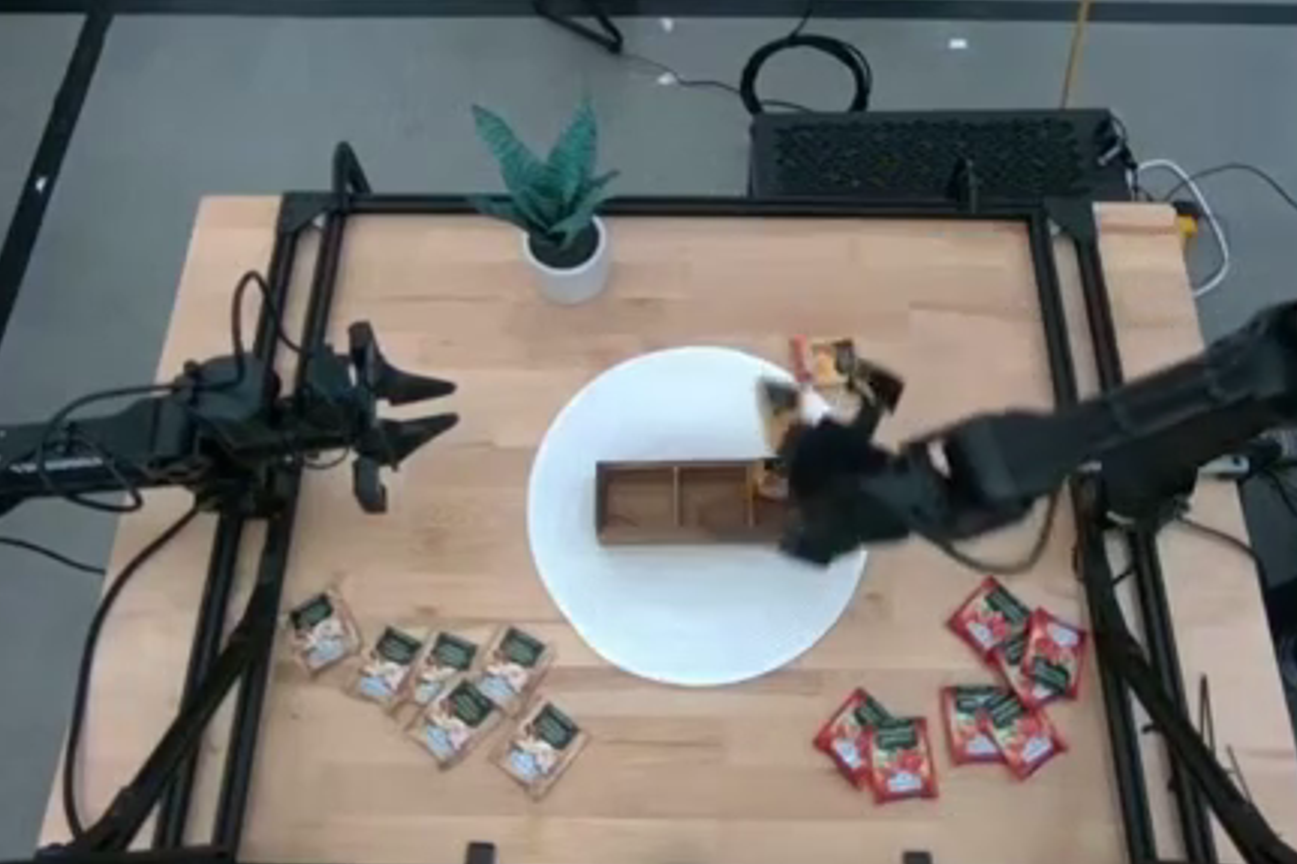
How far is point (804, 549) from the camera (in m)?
0.811
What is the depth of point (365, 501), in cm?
83.6
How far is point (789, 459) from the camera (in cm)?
76.0
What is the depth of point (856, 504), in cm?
68.3
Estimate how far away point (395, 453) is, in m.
0.891
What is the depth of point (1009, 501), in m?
0.672
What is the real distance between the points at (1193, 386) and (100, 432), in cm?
89.1
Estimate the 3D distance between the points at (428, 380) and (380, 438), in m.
0.074
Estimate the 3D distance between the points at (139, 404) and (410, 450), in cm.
24.1
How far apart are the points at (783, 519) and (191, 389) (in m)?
0.504
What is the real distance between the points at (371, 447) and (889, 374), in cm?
46.1
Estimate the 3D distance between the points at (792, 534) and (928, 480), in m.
0.146
